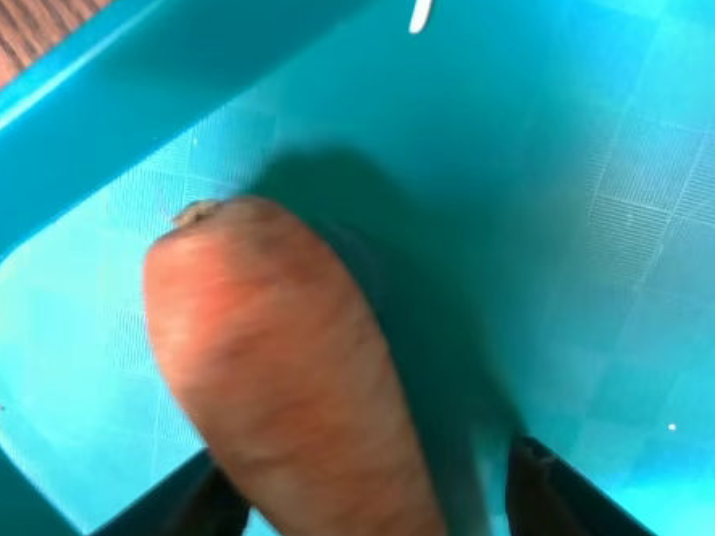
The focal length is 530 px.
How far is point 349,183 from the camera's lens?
0.08 metres

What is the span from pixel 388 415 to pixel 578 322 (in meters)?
0.04

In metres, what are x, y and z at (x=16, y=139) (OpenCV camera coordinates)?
(-0.044, -0.017, 0.070)

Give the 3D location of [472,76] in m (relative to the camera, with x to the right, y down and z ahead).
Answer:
(0.017, -0.028, 0.076)

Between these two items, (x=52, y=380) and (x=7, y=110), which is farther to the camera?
(x=52, y=380)

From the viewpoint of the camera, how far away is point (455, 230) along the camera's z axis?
83 millimetres

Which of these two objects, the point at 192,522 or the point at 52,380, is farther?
the point at 52,380

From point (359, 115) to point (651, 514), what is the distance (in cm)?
9.0

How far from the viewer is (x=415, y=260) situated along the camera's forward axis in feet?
0.28

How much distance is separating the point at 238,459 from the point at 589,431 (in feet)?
0.20

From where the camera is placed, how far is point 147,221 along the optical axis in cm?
8.7

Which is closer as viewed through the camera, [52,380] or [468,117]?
[468,117]

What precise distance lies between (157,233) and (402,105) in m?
0.04

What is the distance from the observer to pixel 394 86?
0.08 m

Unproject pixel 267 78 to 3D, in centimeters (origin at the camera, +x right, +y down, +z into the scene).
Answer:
(-1.3, -2.8, 7.8)

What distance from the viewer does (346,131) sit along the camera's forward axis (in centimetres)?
8.0

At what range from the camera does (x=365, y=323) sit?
0.240 feet

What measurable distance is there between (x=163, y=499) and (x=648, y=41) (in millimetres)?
91

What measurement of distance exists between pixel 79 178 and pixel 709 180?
96 millimetres

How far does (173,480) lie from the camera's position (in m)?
0.07

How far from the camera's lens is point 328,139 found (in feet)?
0.26
